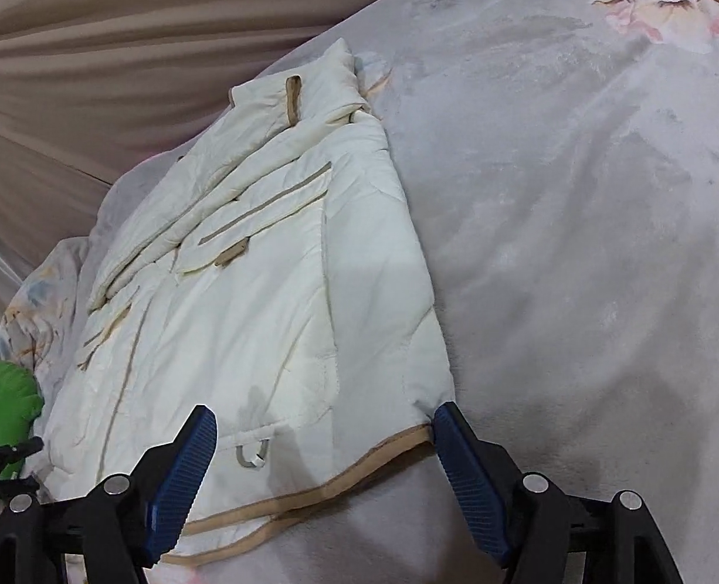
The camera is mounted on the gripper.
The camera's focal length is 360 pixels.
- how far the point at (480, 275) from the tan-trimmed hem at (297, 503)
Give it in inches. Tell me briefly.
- Approximately 4.7 in.
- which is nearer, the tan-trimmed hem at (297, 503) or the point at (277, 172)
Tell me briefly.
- The tan-trimmed hem at (297, 503).
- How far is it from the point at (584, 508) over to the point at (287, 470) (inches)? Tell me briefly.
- Approximately 4.2 in.
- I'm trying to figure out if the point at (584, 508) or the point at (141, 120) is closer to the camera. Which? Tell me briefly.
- The point at (584, 508), I think.
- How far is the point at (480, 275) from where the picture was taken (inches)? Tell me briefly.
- 6.1 in.
